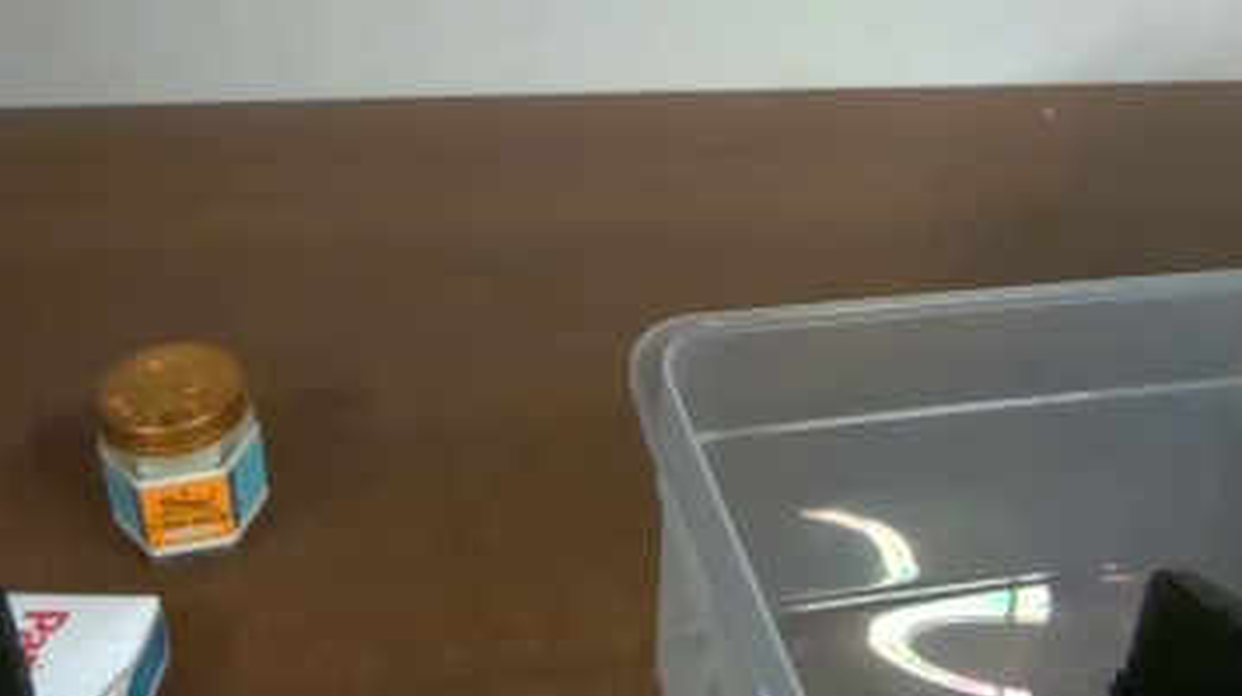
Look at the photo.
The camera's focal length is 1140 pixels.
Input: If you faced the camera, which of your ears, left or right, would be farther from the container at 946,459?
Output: Right.
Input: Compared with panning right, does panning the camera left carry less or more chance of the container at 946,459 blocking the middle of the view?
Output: Less.
